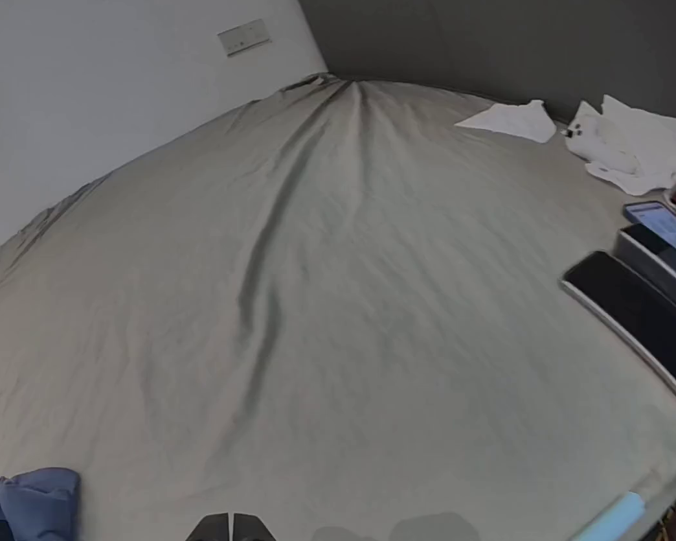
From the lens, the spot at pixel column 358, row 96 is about 36.7 inches away.
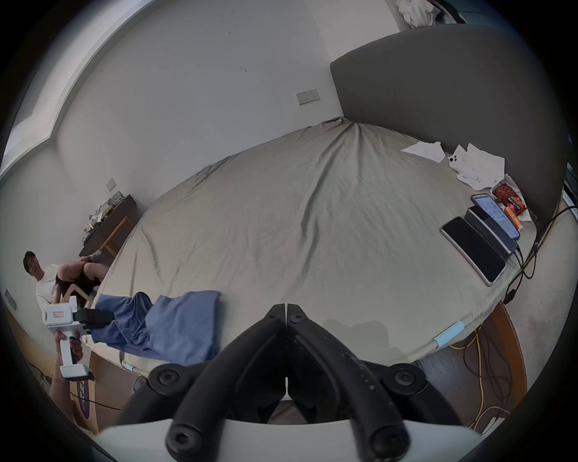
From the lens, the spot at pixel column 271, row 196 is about 21.4 inches away.
